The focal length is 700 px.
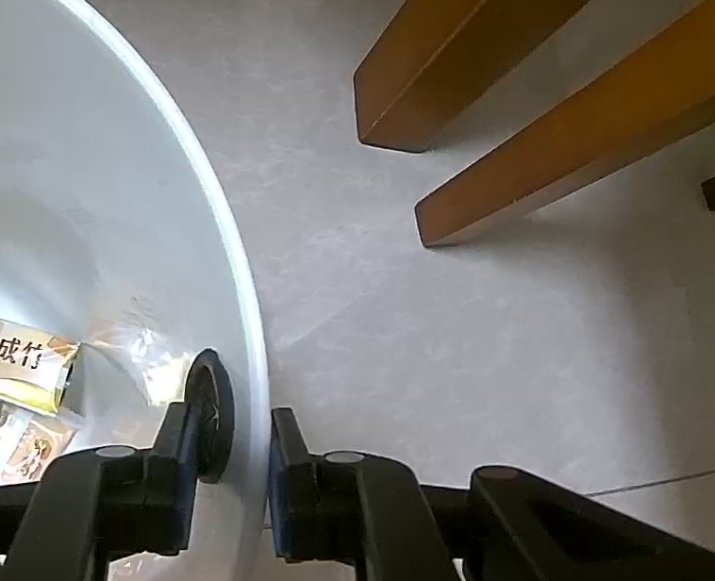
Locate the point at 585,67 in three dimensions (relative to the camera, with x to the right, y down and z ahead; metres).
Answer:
(0.212, -0.198, 0.588)

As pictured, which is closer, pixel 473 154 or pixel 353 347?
pixel 353 347

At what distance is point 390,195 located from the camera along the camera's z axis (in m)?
0.465

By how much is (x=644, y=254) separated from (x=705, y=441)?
0.575 ft

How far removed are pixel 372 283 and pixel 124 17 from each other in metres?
0.239

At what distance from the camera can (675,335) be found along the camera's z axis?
1.843 feet

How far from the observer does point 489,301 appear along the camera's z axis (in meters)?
0.480

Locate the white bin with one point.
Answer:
(224, 220)

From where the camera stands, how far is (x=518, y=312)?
1.603ft

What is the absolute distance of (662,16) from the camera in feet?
2.230

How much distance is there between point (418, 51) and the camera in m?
0.400

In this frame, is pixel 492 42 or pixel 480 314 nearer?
pixel 492 42

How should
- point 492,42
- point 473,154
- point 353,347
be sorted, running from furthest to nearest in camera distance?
point 473,154 → point 353,347 → point 492,42

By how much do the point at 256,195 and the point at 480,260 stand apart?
16.5 cm

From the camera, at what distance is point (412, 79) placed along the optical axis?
40.4 centimetres

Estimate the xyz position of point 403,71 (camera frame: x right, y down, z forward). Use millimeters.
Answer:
(30, -135, 416)

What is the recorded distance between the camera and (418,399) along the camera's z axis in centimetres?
43.8

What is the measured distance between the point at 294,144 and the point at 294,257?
77mm
